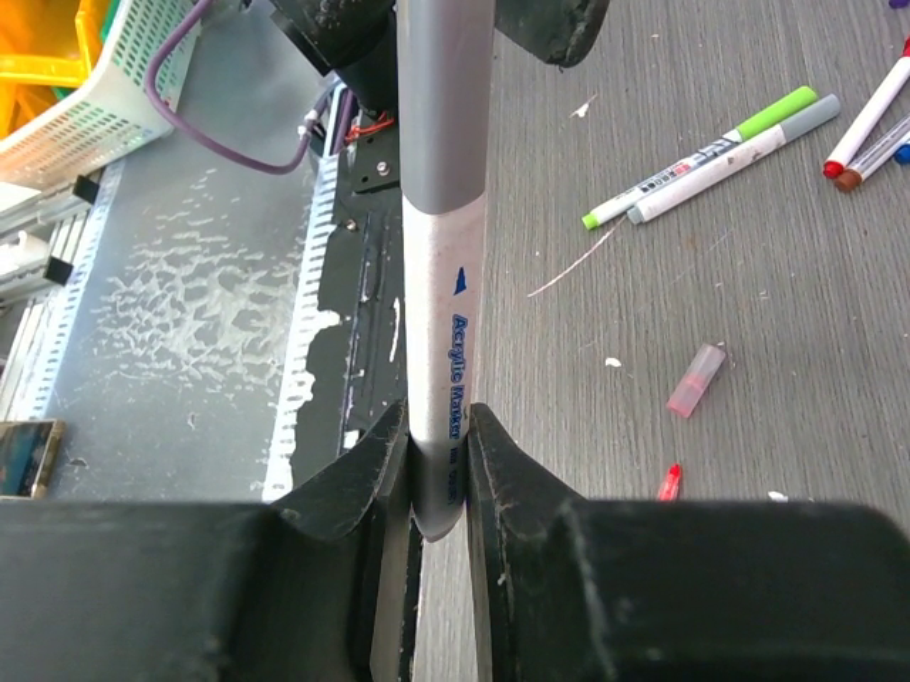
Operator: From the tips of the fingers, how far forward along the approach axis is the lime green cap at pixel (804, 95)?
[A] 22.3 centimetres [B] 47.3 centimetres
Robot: A
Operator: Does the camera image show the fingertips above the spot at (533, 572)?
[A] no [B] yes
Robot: B
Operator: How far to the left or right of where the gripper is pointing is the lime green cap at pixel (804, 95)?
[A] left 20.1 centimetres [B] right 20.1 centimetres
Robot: B
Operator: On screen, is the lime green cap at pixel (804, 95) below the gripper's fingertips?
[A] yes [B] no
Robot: B
